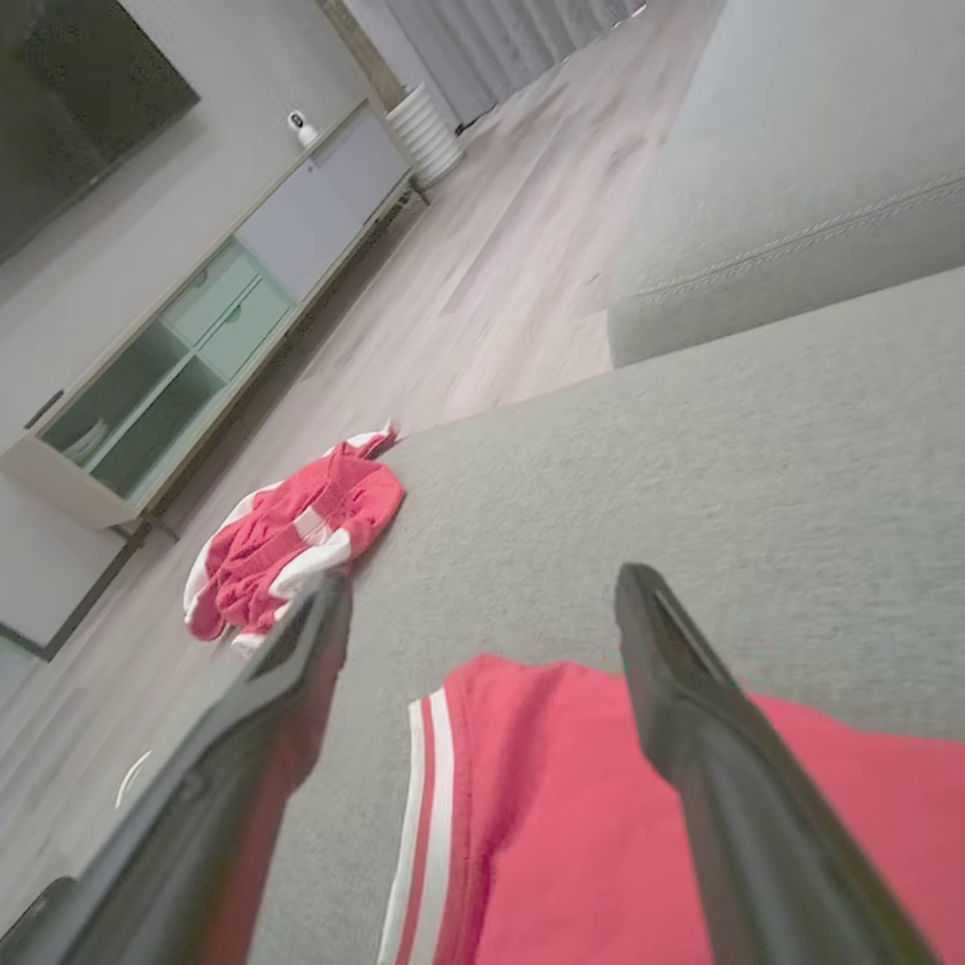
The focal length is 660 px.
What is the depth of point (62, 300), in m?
2.17
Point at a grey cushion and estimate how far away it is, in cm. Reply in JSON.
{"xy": [906, 138], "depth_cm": 40.3}
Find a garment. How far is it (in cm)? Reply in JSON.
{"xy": [304, 524], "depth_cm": 45.0}
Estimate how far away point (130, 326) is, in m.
2.10
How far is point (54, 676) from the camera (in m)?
2.01
